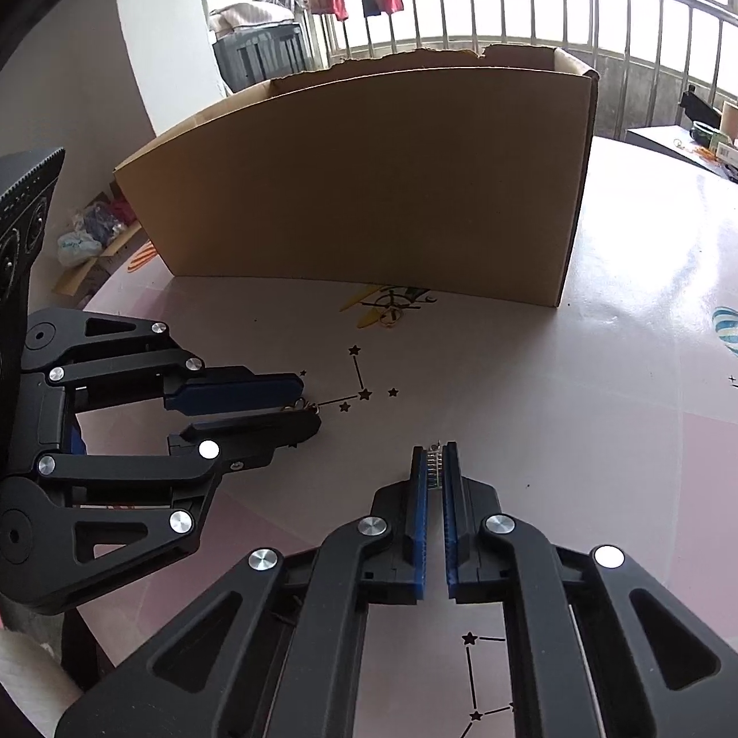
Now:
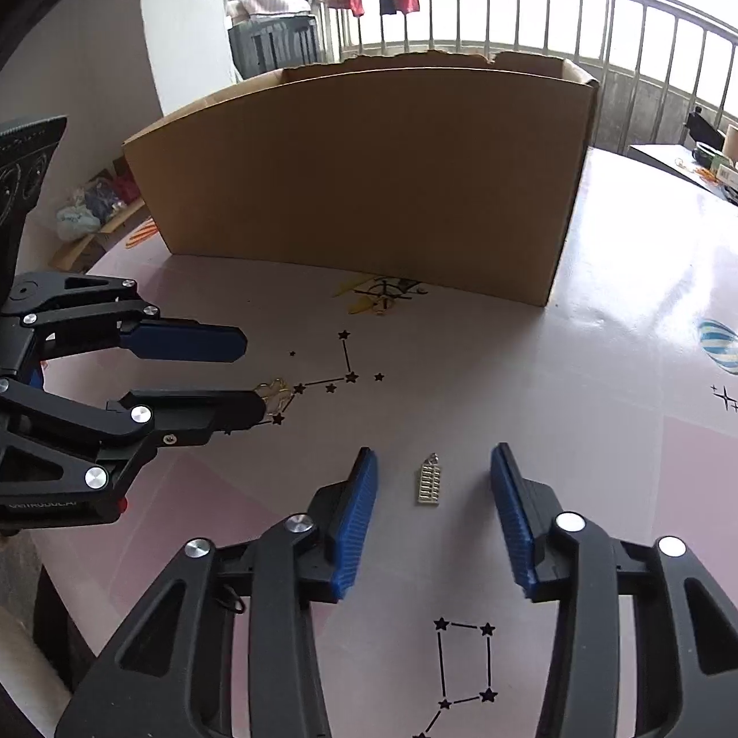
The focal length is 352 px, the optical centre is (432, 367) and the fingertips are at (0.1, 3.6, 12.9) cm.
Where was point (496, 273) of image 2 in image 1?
[506, 276]
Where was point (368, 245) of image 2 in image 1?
[372, 256]
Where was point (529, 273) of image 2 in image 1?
[539, 273]
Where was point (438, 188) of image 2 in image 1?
[442, 193]
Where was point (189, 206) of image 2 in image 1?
[187, 227]
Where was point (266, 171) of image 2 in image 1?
[263, 186]
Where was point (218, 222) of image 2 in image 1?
[218, 241]
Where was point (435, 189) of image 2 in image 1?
[438, 194]
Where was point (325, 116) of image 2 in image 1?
[319, 127]
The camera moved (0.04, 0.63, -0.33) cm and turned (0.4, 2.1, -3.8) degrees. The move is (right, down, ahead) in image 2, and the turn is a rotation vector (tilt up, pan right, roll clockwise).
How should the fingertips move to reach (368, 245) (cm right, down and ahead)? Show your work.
Match in image 1: (372, 256)
Lens distortion: small
With the camera's turn undone = (372, 256) rotated by (-0.4, -2.1, 3.8) degrees = (366, 254)
Parallax in y = 254 - 245 = 9 px, too small to triangulate
Estimated depth ≈ 17.5 cm
Right of the camera ≈ -3.3 cm
Down from the camera ≈ -6.4 cm
Offset = (right, down, depth) - fingertips = (-3.3, -6.4, 17.5) - (0.1, 3.6, 12.9) = (-3.4, -10.0, 4.6) cm
Between the fingers? no
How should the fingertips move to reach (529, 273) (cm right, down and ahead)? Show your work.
Match in image 1: (539, 273)
Lens distortion: too large to triangulate
Estimated depth ≈ 16.0 cm
Right of the camera ≈ 4.7 cm
Down from the camera ≈ -4.6 cm
Offset = (right, down, depth) - fingertips = (4.7, -4.6, 16.0) - (0.1, 3.6, 12.9) = (4.6, -8.2, 3.1) cm
Between the fingers? no
